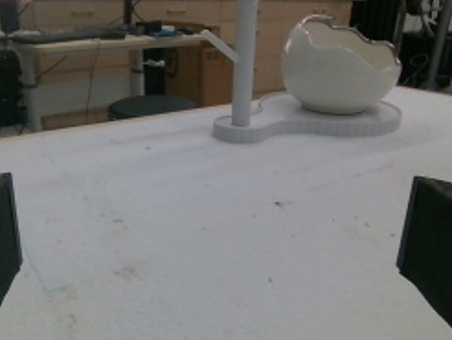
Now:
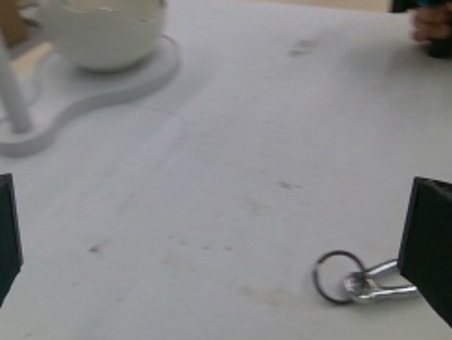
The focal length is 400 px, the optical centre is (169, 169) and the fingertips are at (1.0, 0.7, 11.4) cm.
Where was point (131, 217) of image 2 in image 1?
[319, 196]
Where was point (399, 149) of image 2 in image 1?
out of view
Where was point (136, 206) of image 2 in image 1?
[326, 192]
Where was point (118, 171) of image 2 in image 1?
[314, 170]
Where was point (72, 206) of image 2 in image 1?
[265, 177]
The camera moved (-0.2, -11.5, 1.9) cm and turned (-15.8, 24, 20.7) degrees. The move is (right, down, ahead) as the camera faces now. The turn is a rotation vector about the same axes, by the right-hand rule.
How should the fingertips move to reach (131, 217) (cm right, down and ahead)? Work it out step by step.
Same point in image 1: (319, 196)
Lens distortion: small
Without the rotation = (319, 196) rotated by (15.8, -24, -20.7) degrees = (129, 63)
Shift in y = 63 − 217 = -154 px
Pixels from centre = 63 − 169 = -106 px
Depth = (focal length × move down − pixels from centre × move ahead) / shift = (400 × (-11.5) − (-106) × 1.9) / (-154) = (-4600 − (-201.4)) / (-154) = -4398.6 / (-154) = 28.6 cm
Right of the camera = (x − centre x) × depth / focal length = (131 − 169) × 28.6 / 400 = -2.7 cm
Down from the camera = (y − centre y) × depth / focal length = (217 − 169) × 28.6 / 400 = 3.4 cm
Offset = (right, down, depth) − fingertips = (-2.7, 3.4, 28.6) − (1.0, 0.7, 11.4) = (-3.7, 2.7, 17.2) cm
Would closing now pinch that exact spot? no
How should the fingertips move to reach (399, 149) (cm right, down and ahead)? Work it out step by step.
Same point in image 1: out of view, so can't triangulate
Depth ≈ 31.6 cm
Right of the camera = (x − centre x) × depth / focal length = (399 − 169) × 31.6 / 400 = 18.2 cm
Down from the camera = (y − centre y) × depth / focal length = (149 − 169) × 31.6 / 400 = -1.6 cm
Offset = (right, down, depth) − fingertips = (18.2, -1.6, 31.6) − (1.0, 0.7, 11.4) = (17.2, -2.3, 20.2) cm
Would closing now pinch that exact spot? no
